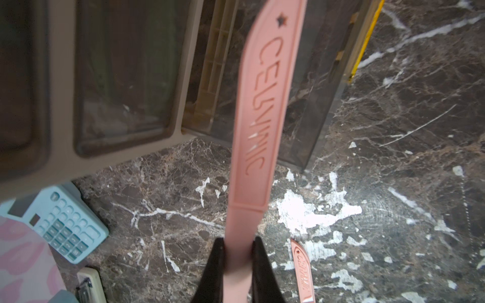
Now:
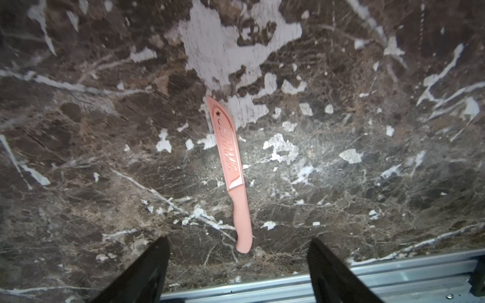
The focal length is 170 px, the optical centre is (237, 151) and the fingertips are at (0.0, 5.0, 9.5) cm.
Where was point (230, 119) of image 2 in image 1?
[306, 257]
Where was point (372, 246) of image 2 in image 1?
out of view
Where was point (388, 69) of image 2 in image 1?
[440, 239]
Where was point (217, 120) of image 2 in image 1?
[297, 256]
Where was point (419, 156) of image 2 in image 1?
out of view
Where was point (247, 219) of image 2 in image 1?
out of view
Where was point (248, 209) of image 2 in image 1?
out of view
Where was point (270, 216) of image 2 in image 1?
out of view
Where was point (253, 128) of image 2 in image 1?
[323, 262]
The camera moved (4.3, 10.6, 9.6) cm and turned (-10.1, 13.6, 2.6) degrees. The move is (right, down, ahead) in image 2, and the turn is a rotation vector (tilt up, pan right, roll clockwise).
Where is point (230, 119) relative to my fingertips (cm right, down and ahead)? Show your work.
In image 1: (306, 257)
Lens distortion: small, but non-square pixels can throw off triangulation
Estimated depth ~ 14.8 cm
Right of the camera ~ -0.6 cm
Down from the camera ~ -2.6 cm
From the fingertips = (right, down, depth) - fingertips = (-0.6, -2.6, 14.8) - (0.0, 5.0, 9.5) = (-0.6, -7.6, 5.3) cm
Is that point where the fingertips would close? no
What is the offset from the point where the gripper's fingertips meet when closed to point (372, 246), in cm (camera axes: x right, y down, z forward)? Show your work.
In image 1: out of view, so can't triangulate
Estimated depth ~ 21.7 cm
Right of the camera ~ 17.4 cm
Down from the camera ~ 11.4 cm
From the fingertips = (right, down, depth) - fingertips = (17.4, 11.4, 21.7) - (0.0, 5.0, 9.5) = (17.4, 6.4, 12.2) cm
Is that point where the fingertips would close? no
